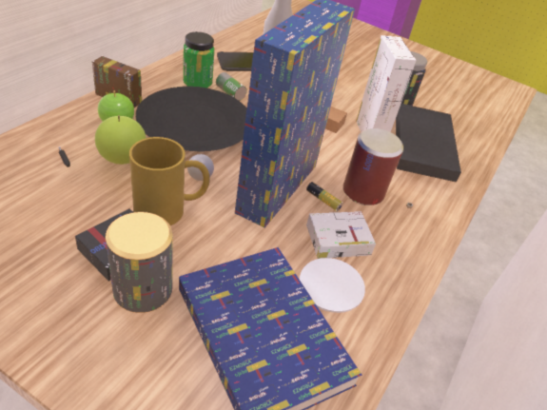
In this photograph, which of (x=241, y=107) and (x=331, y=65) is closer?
(x=331, y=65)

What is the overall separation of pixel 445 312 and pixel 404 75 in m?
1.028

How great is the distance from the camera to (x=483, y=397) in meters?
0.970

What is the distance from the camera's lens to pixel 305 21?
649 millimetres

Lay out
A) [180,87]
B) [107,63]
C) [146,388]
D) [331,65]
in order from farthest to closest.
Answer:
[180,87], [107,63], [331,65], [146,388]

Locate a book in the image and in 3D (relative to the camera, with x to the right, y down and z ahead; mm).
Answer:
(266, 339), at (-8, 159, 596)

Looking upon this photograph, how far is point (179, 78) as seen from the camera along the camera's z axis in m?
1.053

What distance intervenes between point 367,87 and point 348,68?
0.827 feet

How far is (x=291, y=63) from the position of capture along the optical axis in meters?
0.585

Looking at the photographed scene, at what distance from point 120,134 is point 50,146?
0.143 metres

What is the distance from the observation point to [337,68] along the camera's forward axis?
29.70 inches

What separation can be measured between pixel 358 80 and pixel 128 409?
873 mm

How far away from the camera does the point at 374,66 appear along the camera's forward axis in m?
0.935

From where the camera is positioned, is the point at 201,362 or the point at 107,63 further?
the point at 107,63

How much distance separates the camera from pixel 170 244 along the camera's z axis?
583 mm

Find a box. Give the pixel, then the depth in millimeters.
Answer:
(289, 106), 631 millimeters

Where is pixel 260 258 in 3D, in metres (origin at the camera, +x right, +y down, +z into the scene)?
(-0.018, 0.073, 0.687)

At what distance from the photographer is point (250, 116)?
658 millimetres

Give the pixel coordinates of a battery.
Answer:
(324, 196)

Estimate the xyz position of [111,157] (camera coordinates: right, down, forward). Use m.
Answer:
(-0.252, -0.074, 0.793)
